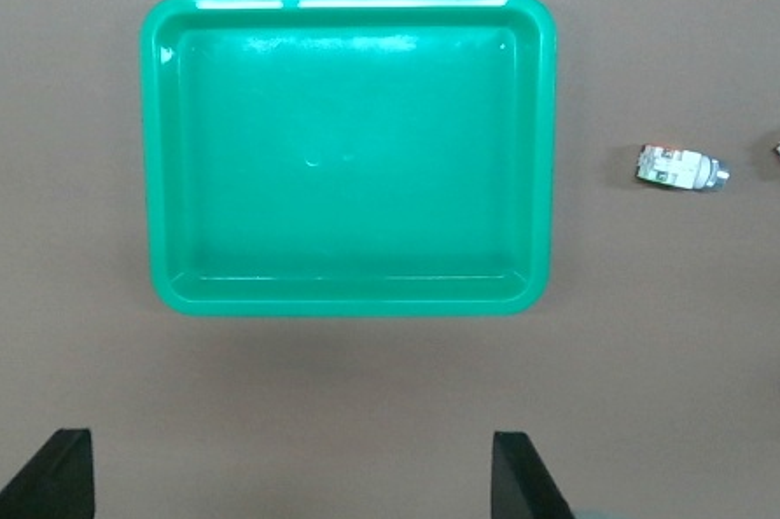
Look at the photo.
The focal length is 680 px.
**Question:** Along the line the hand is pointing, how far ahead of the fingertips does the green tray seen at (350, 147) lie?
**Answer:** 425 mm

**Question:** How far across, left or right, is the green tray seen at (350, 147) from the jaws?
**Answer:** 21 mm right

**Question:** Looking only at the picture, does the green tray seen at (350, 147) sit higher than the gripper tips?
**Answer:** yes

